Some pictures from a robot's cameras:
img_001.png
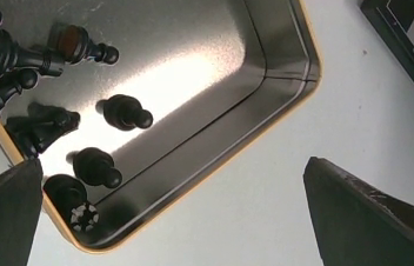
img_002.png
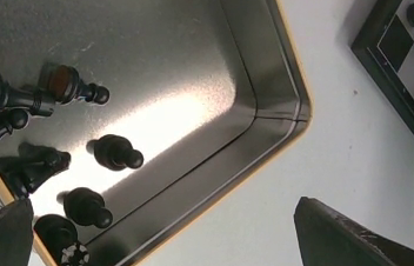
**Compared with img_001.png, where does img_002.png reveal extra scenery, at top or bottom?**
top

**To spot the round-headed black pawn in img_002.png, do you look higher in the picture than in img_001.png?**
no

